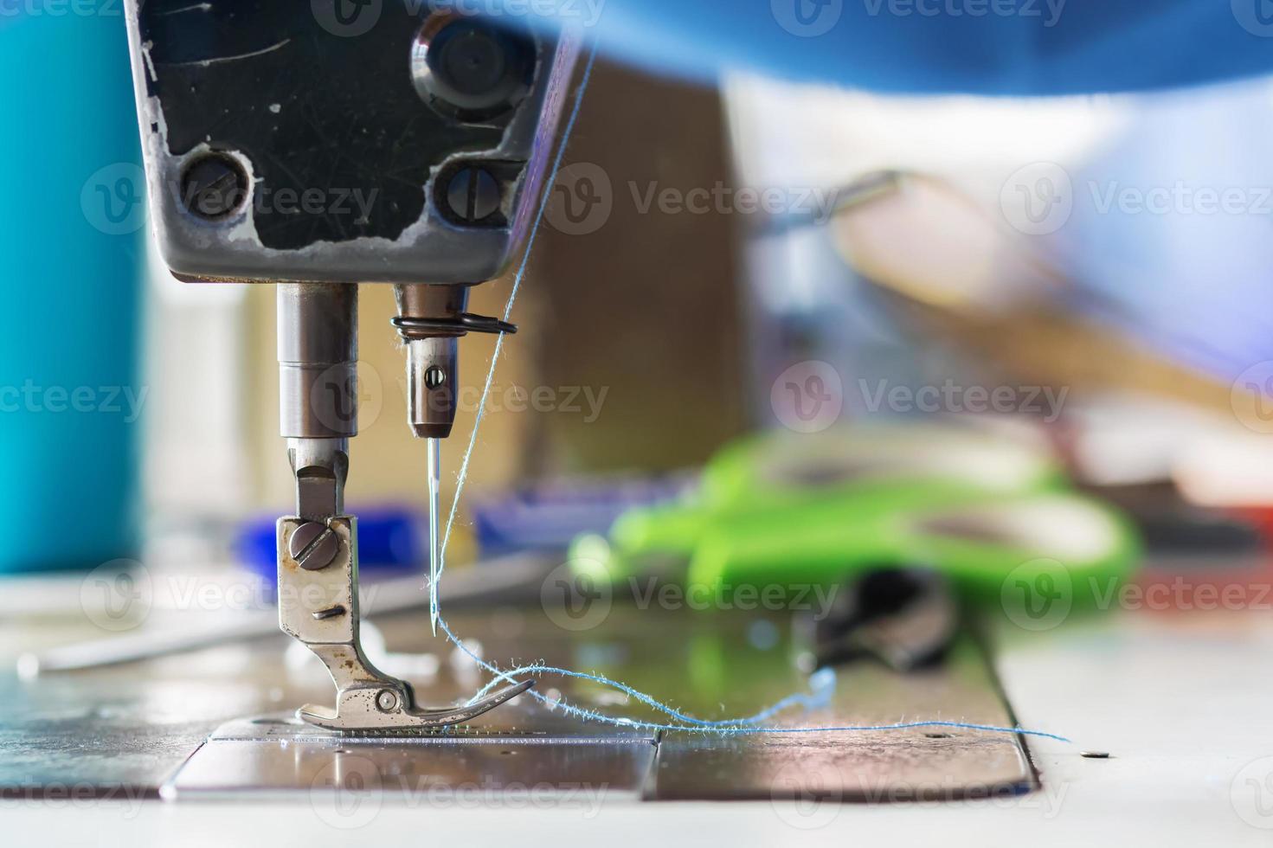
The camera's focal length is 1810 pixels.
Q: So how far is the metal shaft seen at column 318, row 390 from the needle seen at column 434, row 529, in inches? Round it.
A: 1
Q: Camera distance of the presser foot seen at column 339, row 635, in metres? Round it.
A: 0.22
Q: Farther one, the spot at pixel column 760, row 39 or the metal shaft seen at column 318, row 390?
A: spot at pixel column 760, row 39
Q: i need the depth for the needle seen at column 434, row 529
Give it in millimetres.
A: 234
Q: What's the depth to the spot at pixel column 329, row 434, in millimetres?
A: 220
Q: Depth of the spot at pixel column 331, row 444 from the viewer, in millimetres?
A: 221
